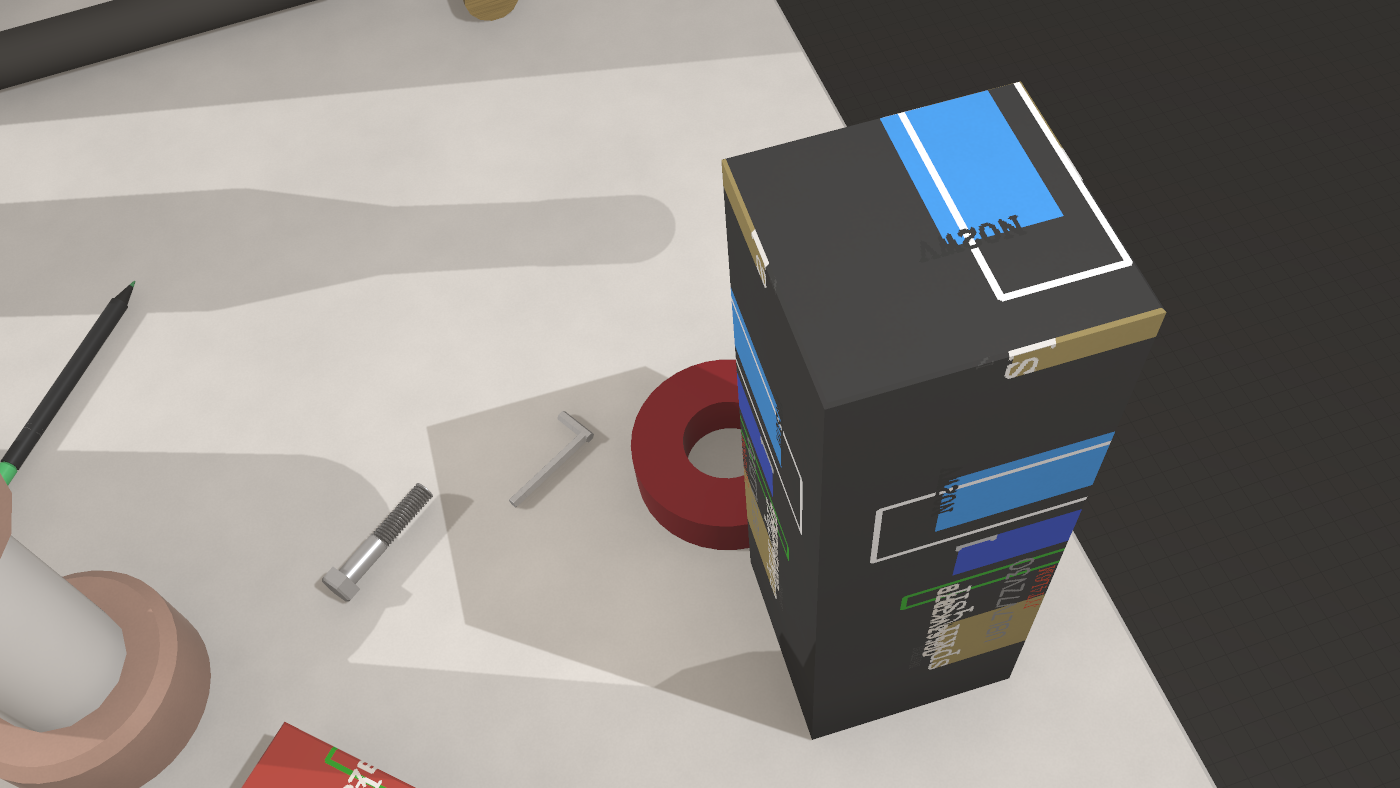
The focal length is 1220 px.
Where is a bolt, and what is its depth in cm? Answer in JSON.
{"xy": [375, 544], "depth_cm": 43.8}
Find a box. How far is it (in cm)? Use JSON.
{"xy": [921, 391], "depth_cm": 23.2}
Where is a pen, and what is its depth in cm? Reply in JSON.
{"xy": [64, 385], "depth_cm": 48.9}
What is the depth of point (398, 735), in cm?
40.9
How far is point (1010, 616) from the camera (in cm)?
35.4
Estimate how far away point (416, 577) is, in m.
0.440
